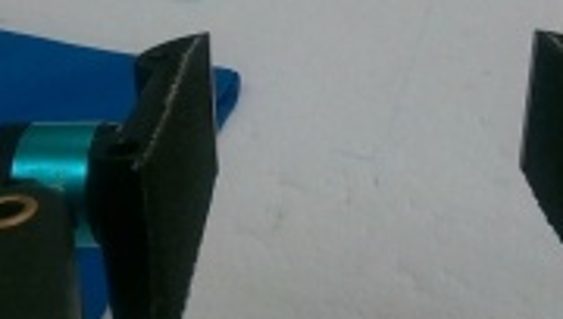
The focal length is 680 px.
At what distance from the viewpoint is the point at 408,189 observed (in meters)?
0.197

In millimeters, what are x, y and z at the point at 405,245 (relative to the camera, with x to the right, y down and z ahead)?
(34, 23, 186)

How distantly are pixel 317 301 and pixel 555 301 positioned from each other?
0.195ft

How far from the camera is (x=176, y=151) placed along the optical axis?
91 millimetres

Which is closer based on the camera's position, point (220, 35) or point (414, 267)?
point (414, 267)

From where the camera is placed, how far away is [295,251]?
0.621 ft

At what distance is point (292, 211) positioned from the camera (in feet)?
0.646

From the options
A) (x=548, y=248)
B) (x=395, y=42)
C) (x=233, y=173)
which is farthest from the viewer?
(x=395, y=42)

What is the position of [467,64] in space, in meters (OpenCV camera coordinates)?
(0.062, -0.032, 0.223)

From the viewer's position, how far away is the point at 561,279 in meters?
0.175

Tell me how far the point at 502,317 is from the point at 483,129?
0.060 m

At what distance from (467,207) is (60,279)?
0.481 feet

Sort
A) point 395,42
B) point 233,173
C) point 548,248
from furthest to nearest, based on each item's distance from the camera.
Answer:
point 395,42, point 233,173, point 548,248

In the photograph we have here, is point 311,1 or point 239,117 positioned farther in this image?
point 311,1

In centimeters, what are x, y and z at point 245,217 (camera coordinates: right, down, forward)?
(-1.0, 1.6, 19.7)

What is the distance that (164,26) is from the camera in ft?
0.818

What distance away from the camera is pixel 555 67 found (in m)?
0.100

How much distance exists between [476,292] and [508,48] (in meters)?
0.091

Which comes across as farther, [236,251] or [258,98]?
[258,98]

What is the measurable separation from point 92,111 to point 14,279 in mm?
164

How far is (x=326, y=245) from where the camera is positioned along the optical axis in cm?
18.9

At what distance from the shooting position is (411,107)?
8.44 inches
